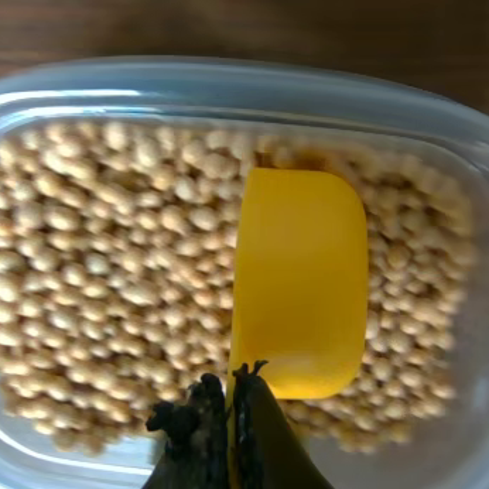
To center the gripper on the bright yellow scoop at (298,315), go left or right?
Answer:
right
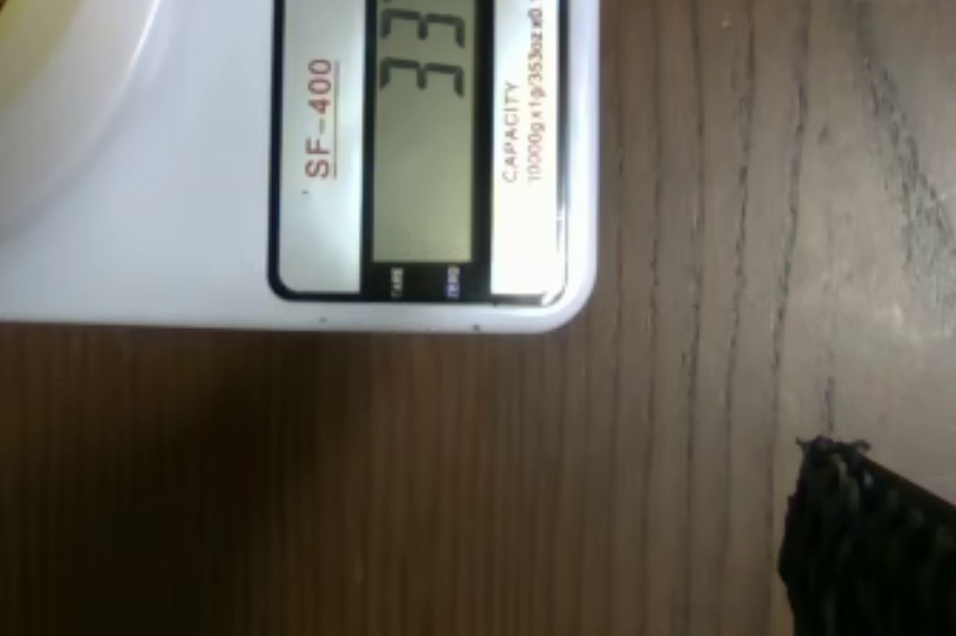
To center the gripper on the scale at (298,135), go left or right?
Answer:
left
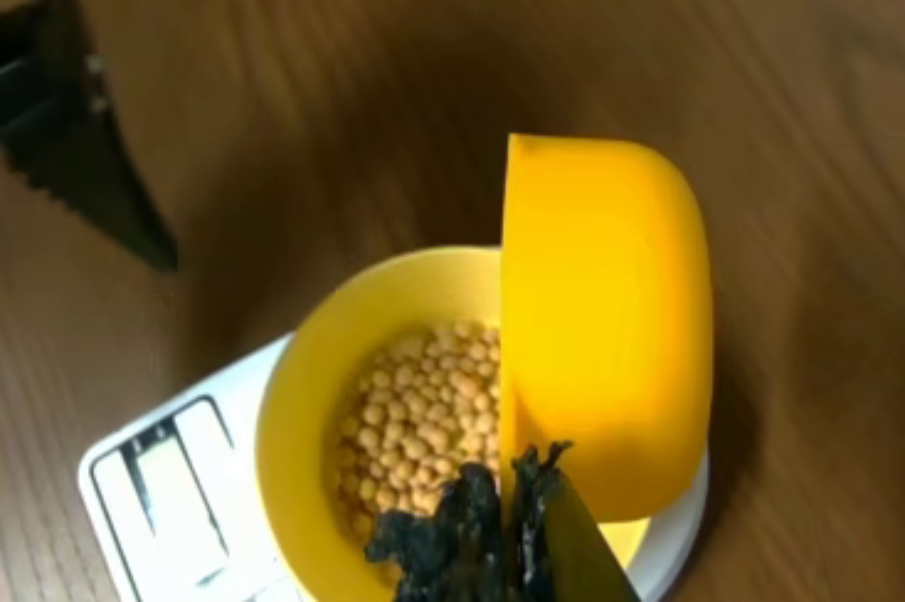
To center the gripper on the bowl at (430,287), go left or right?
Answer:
left
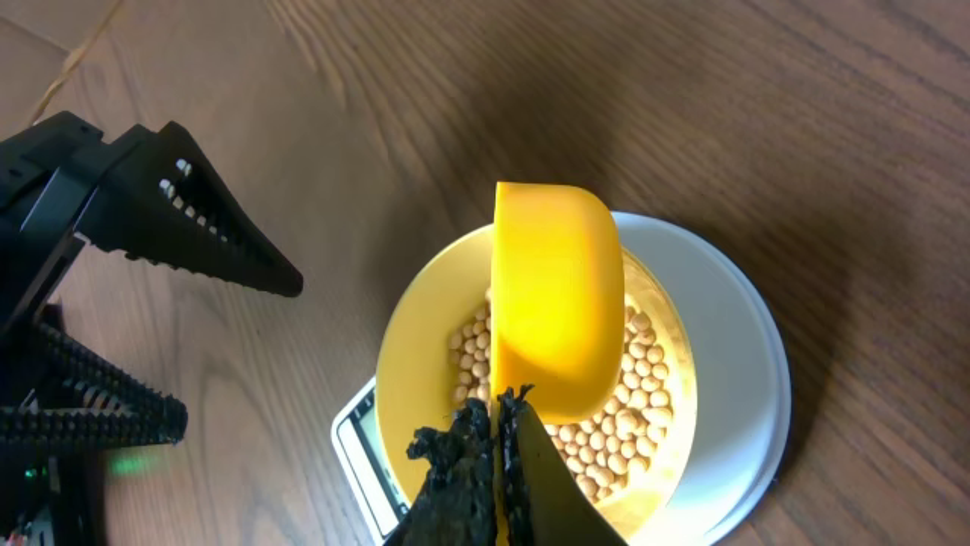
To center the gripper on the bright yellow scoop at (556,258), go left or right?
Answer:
right
